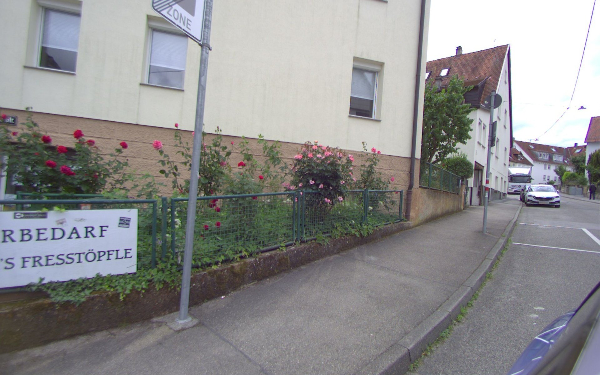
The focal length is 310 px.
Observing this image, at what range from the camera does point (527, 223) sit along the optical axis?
11.4m

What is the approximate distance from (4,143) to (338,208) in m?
5.15

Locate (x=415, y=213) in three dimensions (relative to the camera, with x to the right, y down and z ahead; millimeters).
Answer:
(3146, 759, 8153)

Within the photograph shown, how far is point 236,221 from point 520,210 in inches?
682

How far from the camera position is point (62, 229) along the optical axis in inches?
107

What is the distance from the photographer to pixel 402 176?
26.8 feet

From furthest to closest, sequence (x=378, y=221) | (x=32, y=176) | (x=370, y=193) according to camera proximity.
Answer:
(x=378, y=221), (x=370, y=193), (x=32, y=176)

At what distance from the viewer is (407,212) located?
319 inches

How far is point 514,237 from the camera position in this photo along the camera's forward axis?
8.36m

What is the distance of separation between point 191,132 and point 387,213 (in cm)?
492

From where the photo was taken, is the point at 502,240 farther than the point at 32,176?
Yes

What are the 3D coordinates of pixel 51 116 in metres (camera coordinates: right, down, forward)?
(-4.98, -1.33, 6.31)

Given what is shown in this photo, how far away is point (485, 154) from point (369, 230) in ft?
60.3

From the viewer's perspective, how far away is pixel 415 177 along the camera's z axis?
827 cm

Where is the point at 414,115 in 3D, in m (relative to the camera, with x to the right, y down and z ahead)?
(3.15, -1.76, 8.24)

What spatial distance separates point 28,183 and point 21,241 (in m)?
2.18

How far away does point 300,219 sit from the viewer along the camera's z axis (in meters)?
4.61

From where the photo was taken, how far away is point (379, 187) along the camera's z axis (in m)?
6.90

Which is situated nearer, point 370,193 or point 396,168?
point 370,193

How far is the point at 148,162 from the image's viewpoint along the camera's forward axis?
675 cm

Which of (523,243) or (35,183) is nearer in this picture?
(35,183)

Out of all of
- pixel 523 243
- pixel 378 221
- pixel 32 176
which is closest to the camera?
pixel 32 176

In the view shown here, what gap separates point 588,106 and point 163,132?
28.3 meters
